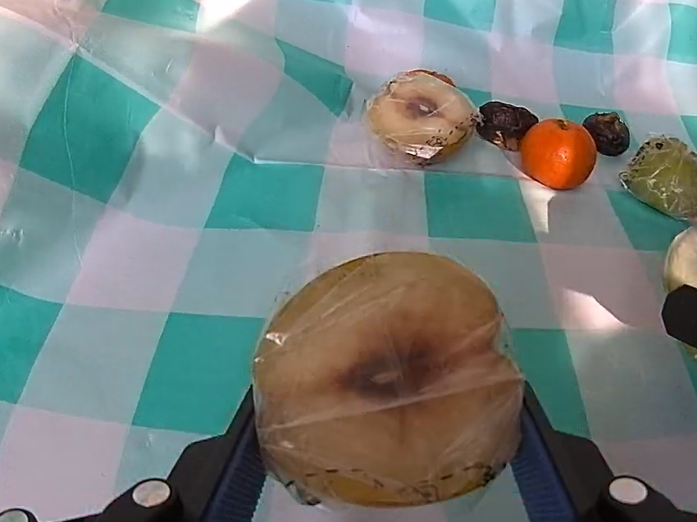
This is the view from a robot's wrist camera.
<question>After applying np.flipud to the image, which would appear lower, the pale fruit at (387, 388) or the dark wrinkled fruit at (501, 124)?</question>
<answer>the dark wrinkled fruit</answer>
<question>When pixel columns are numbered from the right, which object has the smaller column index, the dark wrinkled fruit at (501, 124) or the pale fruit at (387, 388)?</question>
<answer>the dark wrinkled fruit</answer>
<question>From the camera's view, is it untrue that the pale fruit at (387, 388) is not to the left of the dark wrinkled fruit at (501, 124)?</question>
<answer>yes</answer>
